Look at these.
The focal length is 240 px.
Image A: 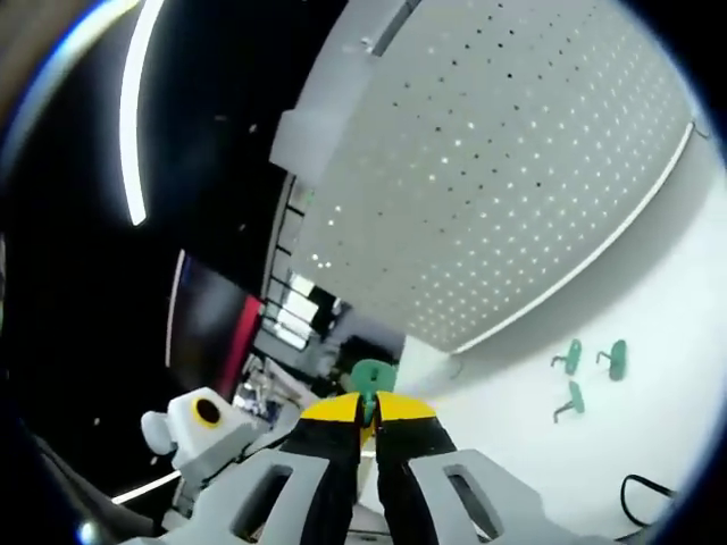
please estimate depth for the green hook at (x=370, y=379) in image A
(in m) about 0.122 metres
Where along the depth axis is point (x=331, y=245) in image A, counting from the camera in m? about 0.357 metres
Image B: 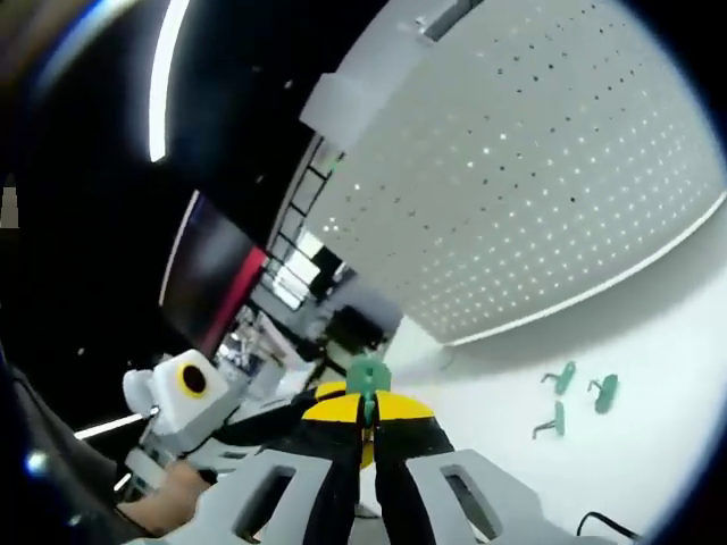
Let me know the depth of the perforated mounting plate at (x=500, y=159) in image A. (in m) about 0.207 metres
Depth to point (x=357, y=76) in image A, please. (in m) about 1.923 metres
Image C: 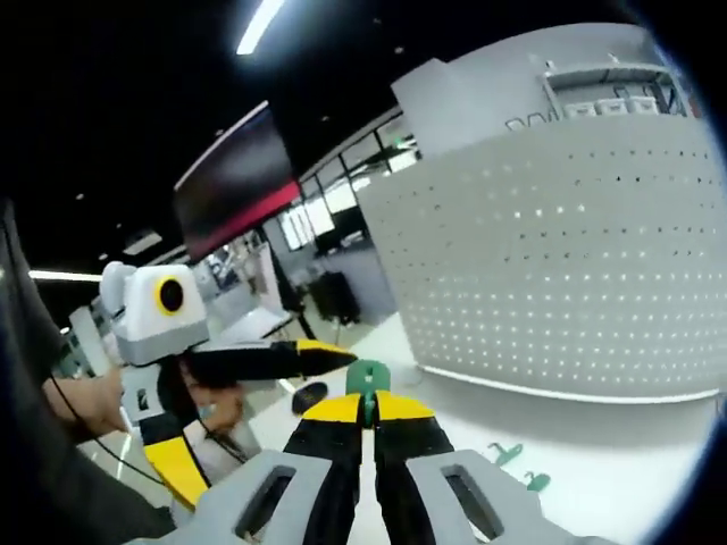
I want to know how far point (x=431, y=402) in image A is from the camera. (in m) about 0.441 metres
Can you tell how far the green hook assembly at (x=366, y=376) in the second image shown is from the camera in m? about 0.123 metres
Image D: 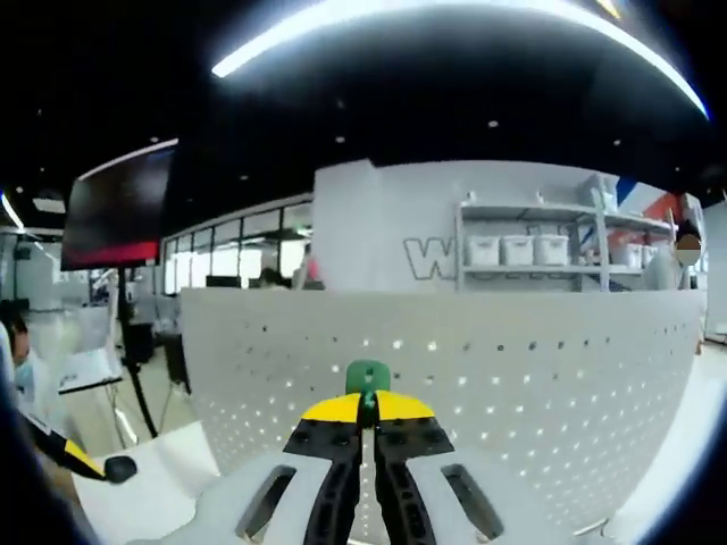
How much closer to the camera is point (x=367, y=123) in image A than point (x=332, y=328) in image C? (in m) 2.605 metres
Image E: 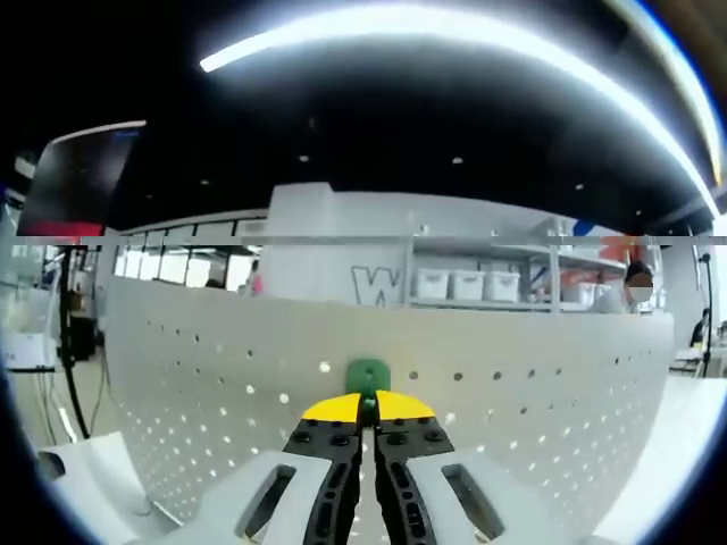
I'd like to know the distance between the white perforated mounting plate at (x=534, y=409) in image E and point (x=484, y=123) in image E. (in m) about 2.387 metres
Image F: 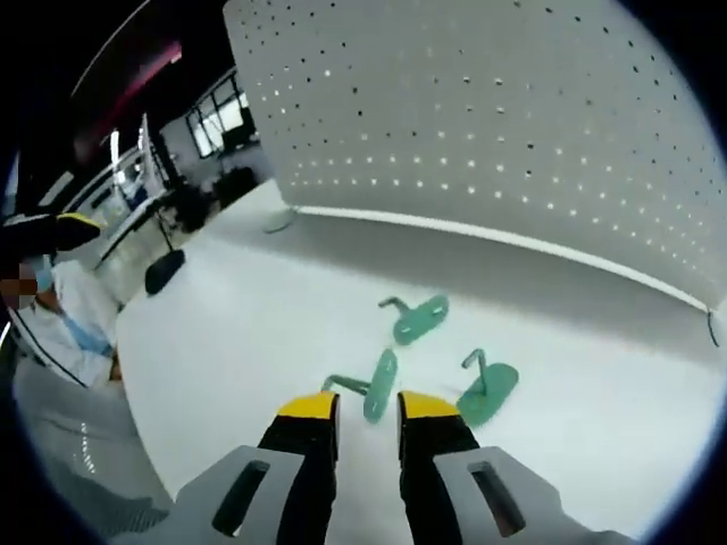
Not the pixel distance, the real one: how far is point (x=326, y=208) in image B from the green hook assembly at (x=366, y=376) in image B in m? about 0.291 metres
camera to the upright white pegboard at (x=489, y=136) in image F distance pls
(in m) about 0.153 metres
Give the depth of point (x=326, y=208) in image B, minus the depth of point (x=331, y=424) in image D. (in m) 0.280 metres
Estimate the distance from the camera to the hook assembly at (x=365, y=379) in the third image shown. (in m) about 0.125 metres
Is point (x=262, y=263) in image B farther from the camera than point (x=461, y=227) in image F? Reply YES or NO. YES
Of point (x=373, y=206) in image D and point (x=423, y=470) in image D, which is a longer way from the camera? point (x=373, y=206) in image D
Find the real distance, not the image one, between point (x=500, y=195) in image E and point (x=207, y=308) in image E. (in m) about 3.280 metres
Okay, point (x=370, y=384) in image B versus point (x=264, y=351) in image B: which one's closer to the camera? point (x=370, y=384) in image B
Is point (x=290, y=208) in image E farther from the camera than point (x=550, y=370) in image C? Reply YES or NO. YES
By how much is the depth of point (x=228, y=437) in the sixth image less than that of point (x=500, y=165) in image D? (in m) 2.180 metres
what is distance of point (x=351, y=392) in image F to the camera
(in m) about 0.140 metres
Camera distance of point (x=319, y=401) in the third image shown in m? about 0.468 metres
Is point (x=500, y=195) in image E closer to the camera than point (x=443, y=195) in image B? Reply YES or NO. NO
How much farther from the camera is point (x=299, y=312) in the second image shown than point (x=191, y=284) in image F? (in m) 4.978 metres
